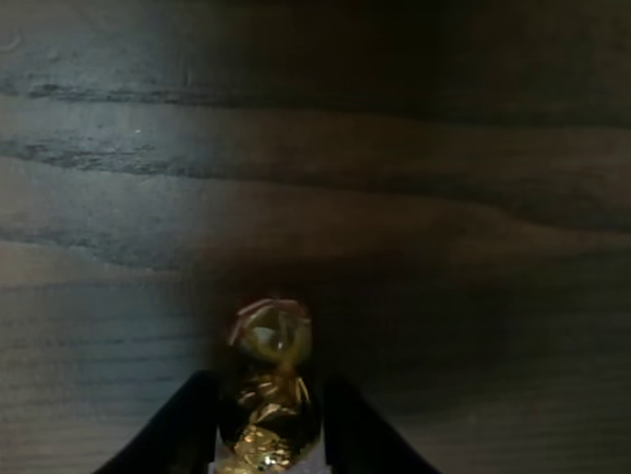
The spot at (617,273) and the gold candy at (268,375) are 7.8 cm apart.
Between the spot at (475,138) and the spot at (577,418), the more distant from the lens is the spot at (577,418).
The gold candy at (268,375) appears at a camera distance of 8.8 cm.
A straight line from the spot at (594,312) to the spot at (577,418) would be 2.9 cm long.
The range from the camera to the spot at (69,269) is 8.7 cm.
